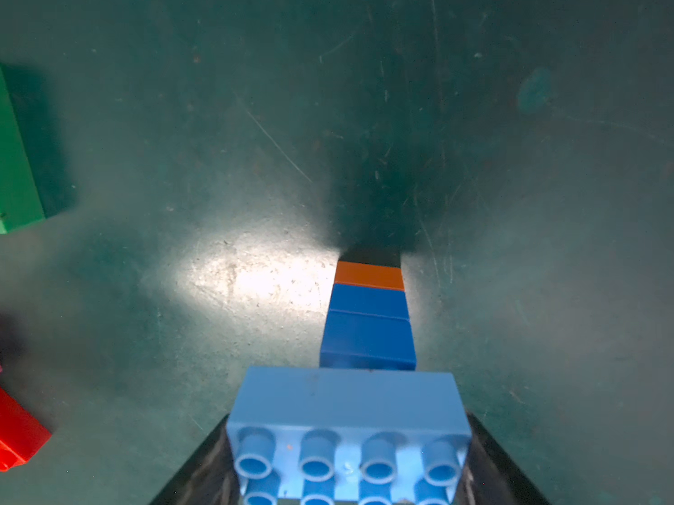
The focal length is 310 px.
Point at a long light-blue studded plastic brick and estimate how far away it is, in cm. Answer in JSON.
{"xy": [364, 437], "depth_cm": 7.9}
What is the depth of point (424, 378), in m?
0.093
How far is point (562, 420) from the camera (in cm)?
18.3
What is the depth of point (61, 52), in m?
0.126
